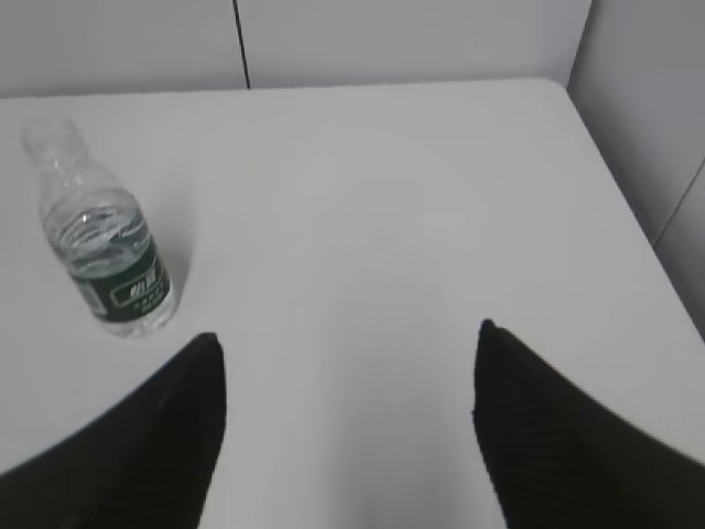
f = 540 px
The distance from the fingertips to the bottle is 27.8 centimetres.
